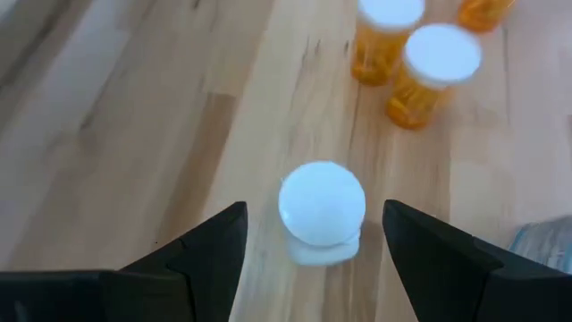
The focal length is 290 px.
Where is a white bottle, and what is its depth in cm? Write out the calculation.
Pixel: (323, 205)
Opposite edges: (279, 213), (364, 213)
Size in pixels = 364 − 279 = 85 px
True size ≈ 3.7 cm
Distance = focal length × true size / size in pixels = 290 × 3.7 / 85 = 12.6 cm
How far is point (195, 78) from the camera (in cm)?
26.4
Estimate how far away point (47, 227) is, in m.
0.218
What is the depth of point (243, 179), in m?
0.225
